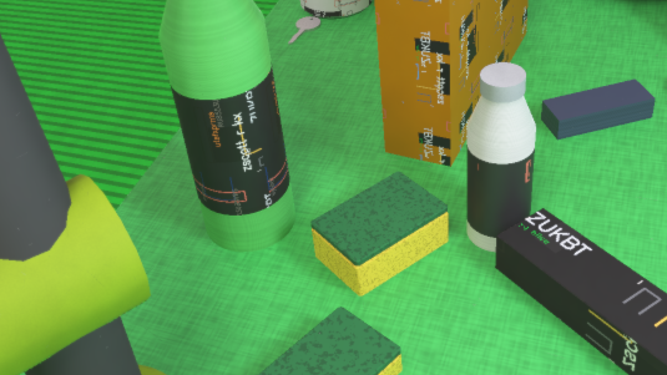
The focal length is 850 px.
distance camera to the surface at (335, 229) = 64 cm
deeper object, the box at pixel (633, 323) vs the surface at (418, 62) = The surface at (418, 62)
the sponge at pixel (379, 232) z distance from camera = 63 cm
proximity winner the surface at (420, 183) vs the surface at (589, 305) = The surface at (589, 305)
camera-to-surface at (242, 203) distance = 65 cm
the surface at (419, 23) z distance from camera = 66 cm
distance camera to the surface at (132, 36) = 254 cm
